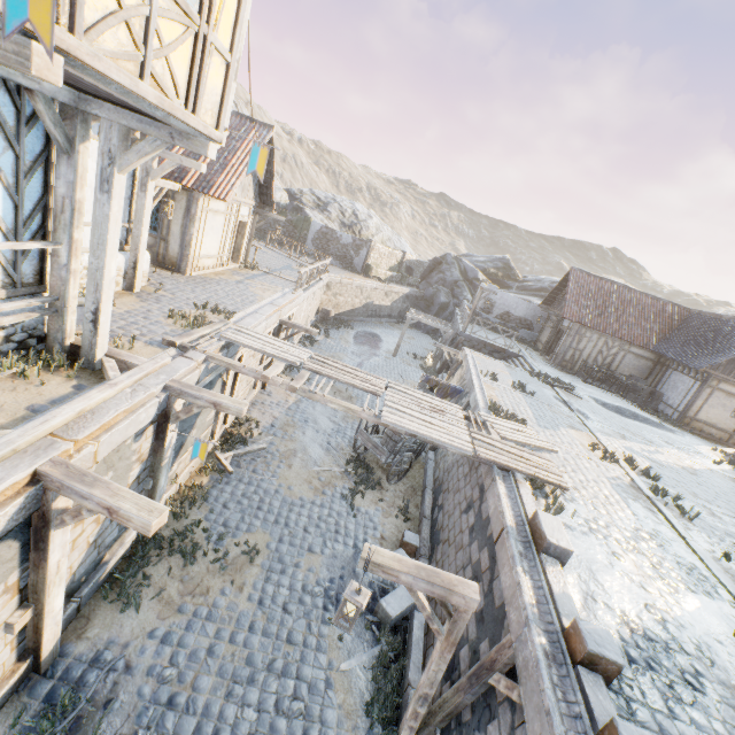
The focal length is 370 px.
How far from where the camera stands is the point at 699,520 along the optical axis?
351 inches

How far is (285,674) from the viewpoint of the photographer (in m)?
6.00

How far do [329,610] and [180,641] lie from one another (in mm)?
2629

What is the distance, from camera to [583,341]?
2244 cm

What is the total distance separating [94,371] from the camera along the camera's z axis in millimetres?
6148

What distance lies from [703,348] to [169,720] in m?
25.0

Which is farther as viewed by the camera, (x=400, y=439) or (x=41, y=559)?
(x=400, y=439)

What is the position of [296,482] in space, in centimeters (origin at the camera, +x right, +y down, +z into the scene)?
(-197, 323, 1027)

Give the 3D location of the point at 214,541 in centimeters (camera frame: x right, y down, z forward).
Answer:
(-324, 367, 776)

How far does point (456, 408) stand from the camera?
9.66m

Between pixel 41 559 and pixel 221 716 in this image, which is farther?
pixel 221 716

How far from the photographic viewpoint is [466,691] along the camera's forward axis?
4895mm

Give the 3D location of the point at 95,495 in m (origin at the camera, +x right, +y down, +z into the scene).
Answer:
(-2.89, 1.36, 3.91)

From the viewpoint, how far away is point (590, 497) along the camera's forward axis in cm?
807

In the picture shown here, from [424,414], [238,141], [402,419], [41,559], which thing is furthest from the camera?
[238,141]

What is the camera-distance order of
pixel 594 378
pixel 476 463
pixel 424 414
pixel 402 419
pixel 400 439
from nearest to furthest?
pixel 402 419 < pixel 424 414 < pixel 476 463 < pixel 400 439 < pixel 594 378

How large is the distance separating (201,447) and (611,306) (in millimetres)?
24894

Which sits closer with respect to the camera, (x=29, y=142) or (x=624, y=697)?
(x=624, y=697)

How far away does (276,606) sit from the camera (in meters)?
6.95

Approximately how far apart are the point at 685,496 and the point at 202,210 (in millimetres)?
17309

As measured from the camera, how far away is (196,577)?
6.96m

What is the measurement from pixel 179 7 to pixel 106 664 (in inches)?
332

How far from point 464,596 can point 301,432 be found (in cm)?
898
